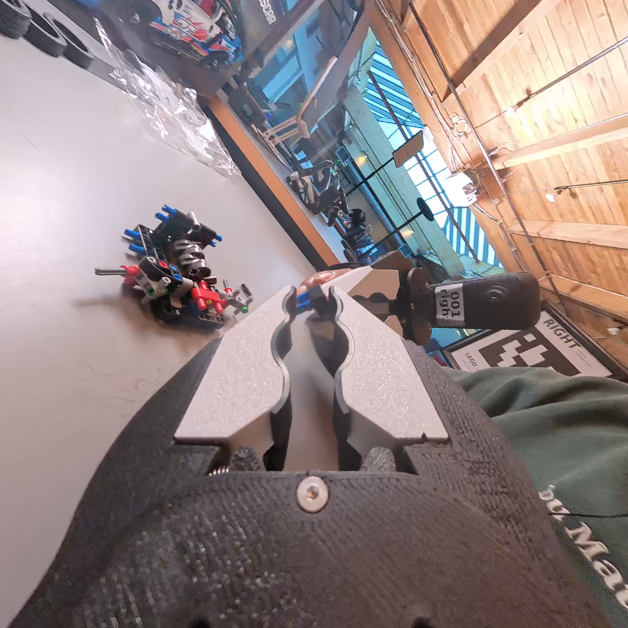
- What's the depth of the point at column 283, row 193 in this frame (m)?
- approx. 0.651m
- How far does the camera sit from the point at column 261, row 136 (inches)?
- approx. 40.7in
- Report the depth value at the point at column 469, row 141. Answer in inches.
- approx. 177.7in
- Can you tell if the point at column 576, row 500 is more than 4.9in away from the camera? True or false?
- true
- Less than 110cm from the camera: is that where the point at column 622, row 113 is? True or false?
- false
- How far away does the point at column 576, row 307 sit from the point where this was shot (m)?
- approx. 4.690m
